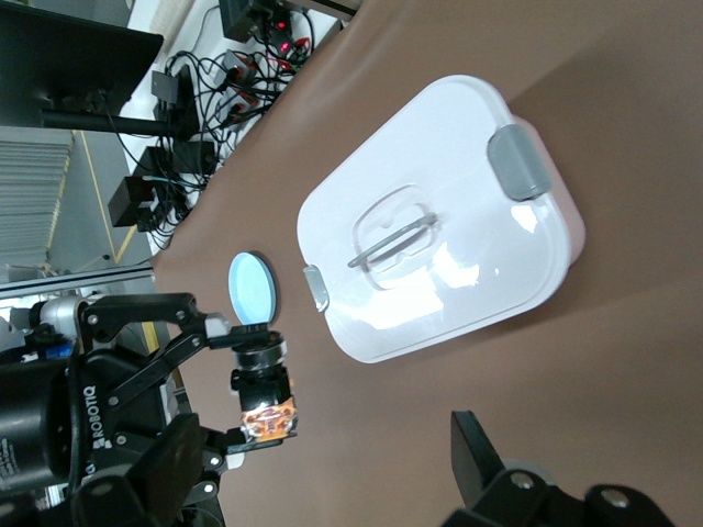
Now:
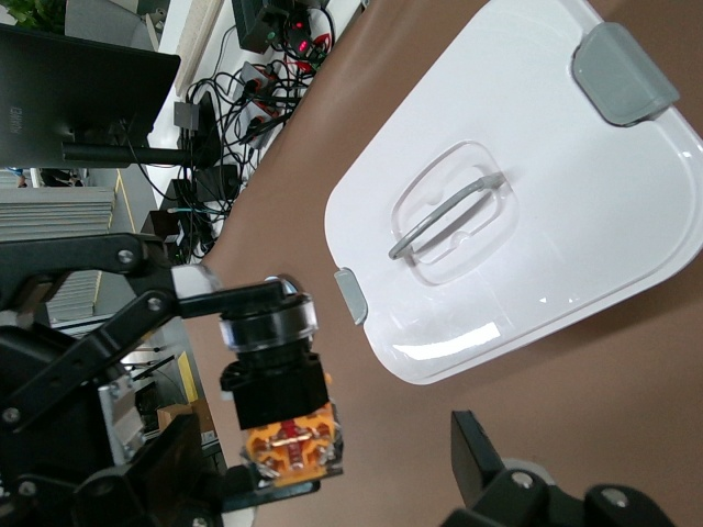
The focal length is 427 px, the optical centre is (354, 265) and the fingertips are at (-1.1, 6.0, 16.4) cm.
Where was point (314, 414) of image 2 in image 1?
[283, 404]
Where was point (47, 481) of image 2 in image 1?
[132, 435]
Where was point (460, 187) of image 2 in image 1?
[405, 222]
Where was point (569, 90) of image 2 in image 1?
[484, 166]
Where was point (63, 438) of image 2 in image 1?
[139, 409]
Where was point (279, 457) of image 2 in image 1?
[262, 426]
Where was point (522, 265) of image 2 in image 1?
[444, 284]
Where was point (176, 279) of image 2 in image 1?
[207, 325]
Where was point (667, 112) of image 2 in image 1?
[542, 196]
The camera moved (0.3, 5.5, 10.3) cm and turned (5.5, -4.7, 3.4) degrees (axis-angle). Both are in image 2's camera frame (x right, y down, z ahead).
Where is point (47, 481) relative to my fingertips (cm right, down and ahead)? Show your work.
Match in image 1: (132, 435)
Lens distortion: small
With the camera's turn undone = (132, 435) rotated by (-5.5, 4.7, -3.4) degrees = (178, 489)
Disparity in x = 178 - 47 = 131 px
Pixels from centre = 178 - 354 = -176 px
Depth = (focal length · move right - pixels from centre · move ahead) / disparity = (427 · 0.3 - (-176) · 10.3) / 131 = (128.1 - (-1812.8)) / 131 = 1940.9 / 131 = 14.8 cm
Right of the camera ≈ -10.8 cm
Down from the camera ≈ 7.6 cm
Offset = (right, down, depth) - fingertips = (-10.8, 7.6, 14.8) - (-1.1, 6.0, 16.4) = (-9.7, 1.6, -1.6) cm
If I closed now, would that point be between the fingertips? no
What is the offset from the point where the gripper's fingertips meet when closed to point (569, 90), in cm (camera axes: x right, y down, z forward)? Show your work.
Match in image 1: (484, 166)
Lens distortion: small
With the camera's turn undone = (484, 166) rotated by (-5.5, 4.7, -3.4) degrees = (515, 198)
Disparity in y = 198 - 90 = 108 px
Pixels from centre = 198 - 265 = -67 px
Depth = (focal length · move down - pixels from centre · move ahead) / disparity = (427 · 5.5 - (-67) · 10.3) / 108 = (2348.5 - (-690.1)) / 108 = 3038.6 / 108 = 28.1 cm
Right of the camera ≈ 14.4 cm
Down from the camera ≈ -11.7 cm
Offset = (right, down, depth) - fingertips = (14.4, -11.7, 28.1) - (-1.1, 6.0, 16.4) = (15.5, -17.7, 11.7) cm
If I closed now, would that point be between the fingertips? no
